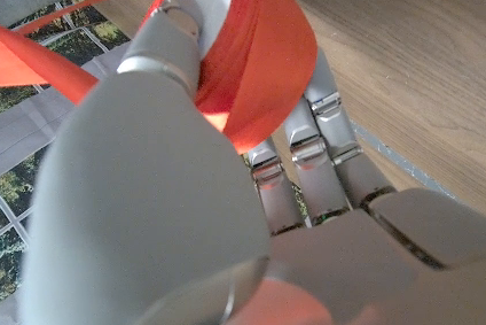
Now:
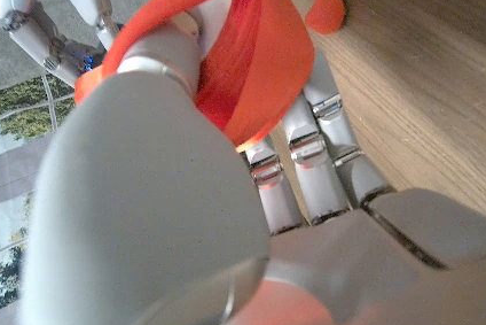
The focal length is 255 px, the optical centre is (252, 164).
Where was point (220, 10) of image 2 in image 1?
moved
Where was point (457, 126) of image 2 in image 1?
[373, 2]
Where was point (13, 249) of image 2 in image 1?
out of view
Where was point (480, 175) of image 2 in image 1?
[397, 43]
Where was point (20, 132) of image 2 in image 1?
out of view
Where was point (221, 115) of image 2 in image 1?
moved
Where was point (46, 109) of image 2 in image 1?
out of view
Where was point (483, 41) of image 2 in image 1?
out of view
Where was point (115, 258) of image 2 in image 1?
on the gripper
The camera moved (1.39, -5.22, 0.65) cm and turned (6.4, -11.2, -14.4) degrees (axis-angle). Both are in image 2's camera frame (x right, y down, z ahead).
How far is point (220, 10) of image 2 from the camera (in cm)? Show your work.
Match in image 1: it moved, so can't triangulate
Depth ≈ 9.9 cm
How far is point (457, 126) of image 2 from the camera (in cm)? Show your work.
Match in image 1: (373, 2)
Lens distortion: small, but non-square pixels can throw off triangulation
Depth ≈ 24.7 cm
